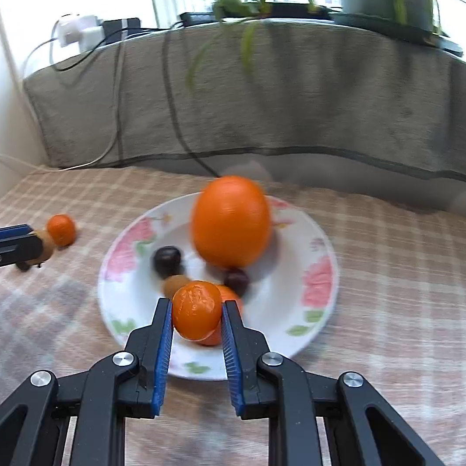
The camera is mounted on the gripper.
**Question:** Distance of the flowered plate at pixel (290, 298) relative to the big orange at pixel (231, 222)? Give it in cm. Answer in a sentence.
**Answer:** The 3D distance between the big orange at pixel (231, 222) and the flowered plate at pixel (290, 298) comes to 6.9 centimetres.

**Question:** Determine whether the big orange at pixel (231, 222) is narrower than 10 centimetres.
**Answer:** Yes

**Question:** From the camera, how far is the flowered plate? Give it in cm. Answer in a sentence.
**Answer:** Looking through the camera, the flowered plate is about 18.1 centimetres away.

